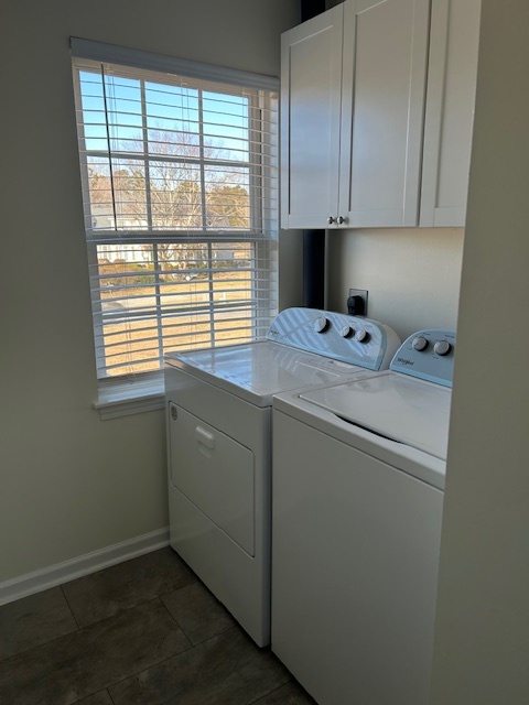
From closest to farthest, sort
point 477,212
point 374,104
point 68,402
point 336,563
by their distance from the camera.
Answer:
point 477,212 < point 336,563 < point 374,104 < point 68,402

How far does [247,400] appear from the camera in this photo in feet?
5.53

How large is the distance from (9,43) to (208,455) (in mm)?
1613

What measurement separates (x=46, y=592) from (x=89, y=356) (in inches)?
39.2

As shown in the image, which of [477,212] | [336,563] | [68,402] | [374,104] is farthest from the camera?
[68,402]

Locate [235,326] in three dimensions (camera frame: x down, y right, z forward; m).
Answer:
(-0.13, -0.15, 2.56)

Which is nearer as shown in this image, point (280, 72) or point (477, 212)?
point (477, 212)

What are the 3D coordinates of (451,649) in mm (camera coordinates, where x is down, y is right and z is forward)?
(477, 300, 825)

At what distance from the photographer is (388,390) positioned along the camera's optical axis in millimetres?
1673

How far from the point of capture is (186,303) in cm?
237

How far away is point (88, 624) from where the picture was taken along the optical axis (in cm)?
196

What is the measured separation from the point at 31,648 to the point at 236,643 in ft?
2.41

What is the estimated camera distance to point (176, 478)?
226cm

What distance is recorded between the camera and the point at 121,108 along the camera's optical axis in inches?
80.6

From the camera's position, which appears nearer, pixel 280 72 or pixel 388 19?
pixel 388 19

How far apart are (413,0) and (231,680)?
2.23m

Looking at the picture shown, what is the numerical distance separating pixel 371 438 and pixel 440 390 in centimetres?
50

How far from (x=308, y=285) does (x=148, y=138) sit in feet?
3.23

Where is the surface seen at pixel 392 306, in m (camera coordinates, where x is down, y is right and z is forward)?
(-0.20, 0.56, 2.25)

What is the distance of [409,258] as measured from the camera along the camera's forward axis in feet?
7.04

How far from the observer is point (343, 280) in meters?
2.50

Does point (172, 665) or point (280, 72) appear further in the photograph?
point (280, 72)

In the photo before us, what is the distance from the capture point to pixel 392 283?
224 centimetres
